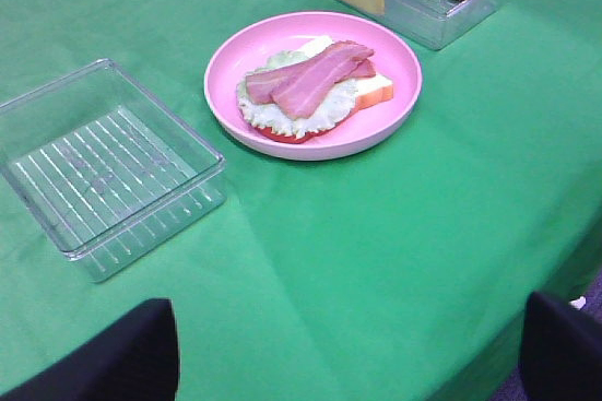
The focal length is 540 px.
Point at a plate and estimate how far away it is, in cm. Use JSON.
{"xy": [248, 48], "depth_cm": 57.1}
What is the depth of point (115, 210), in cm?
45.5
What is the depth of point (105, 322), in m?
0.389
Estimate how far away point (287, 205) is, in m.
0.459
